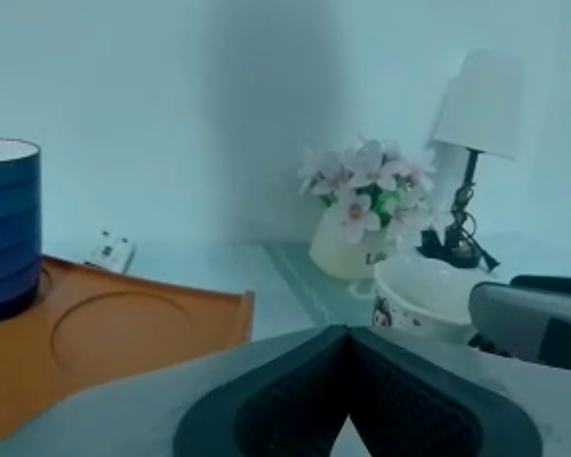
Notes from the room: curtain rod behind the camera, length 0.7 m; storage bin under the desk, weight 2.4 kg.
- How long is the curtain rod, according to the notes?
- The notes give the curtain rod's length as 0.7 m.
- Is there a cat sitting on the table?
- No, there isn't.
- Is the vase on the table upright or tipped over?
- Upright.
- What distance is the surface at (444, 452) from the camera at in metres?
- About 0.062 metres.
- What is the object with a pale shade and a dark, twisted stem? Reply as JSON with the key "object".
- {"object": "lamp"}
- Any idea how far the orange tray at (156, 340) is from the surface at (341, 104) in metres?
- Best guess: 0.387 metres.
